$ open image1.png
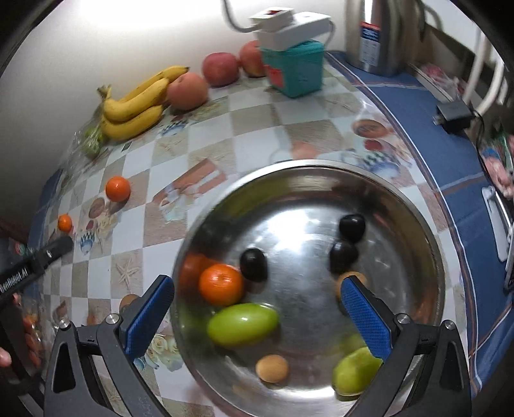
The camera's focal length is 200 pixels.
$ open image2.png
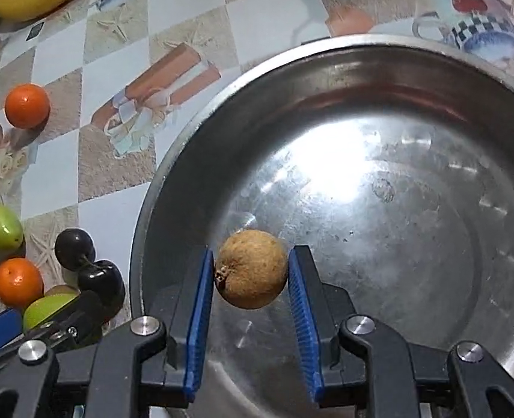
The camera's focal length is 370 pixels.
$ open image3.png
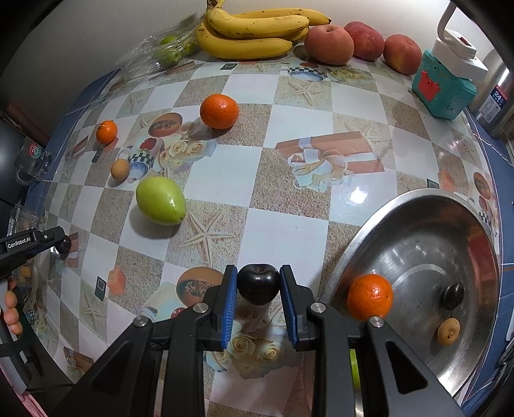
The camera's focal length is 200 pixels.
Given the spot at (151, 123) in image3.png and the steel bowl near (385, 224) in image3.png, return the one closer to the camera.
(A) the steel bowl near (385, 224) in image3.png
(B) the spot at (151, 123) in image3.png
(A)
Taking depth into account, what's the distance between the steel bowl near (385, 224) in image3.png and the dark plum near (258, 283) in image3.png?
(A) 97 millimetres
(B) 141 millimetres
(A)
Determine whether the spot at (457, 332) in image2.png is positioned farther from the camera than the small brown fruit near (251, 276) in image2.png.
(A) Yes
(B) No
(A)
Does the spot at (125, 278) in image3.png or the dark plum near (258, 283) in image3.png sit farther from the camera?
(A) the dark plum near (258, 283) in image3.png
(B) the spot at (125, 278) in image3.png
(B)
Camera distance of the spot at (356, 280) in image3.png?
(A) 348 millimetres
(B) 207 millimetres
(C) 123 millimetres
(C)
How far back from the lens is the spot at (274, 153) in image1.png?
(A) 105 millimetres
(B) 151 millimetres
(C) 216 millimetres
(C)
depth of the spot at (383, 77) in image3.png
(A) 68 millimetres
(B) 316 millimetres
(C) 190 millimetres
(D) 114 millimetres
(C)
